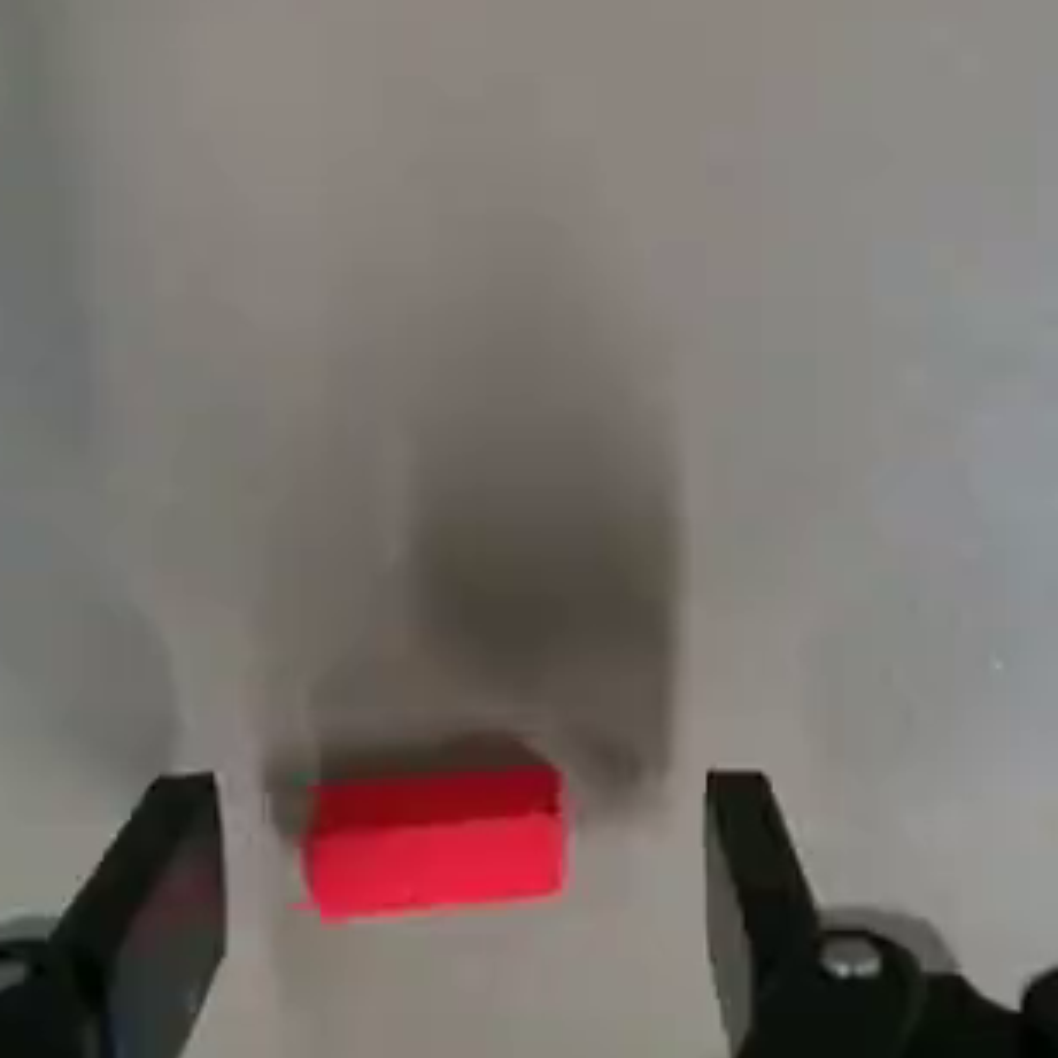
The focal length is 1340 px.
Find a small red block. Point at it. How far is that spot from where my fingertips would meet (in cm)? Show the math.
Where the fingertips would meet: pixel (472, 825), depth ≈ 15.6 cm
Small red block: pixel (439, 839), depth ≈ 16.0 cm
Forward = object depth − fingertip depth = 16.0 − 15.6 = 0.4 cm
Right of the fingertips ≈ -0.4 cm
Down from the fingertips ≈ 0.3 cm
Total distance = √(forward² + right² + down²) = √(0.4² + (-0.4)² + 0.3²) = 0.6 cm
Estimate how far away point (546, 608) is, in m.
0.161
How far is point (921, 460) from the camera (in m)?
0.156
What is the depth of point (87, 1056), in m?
0.104
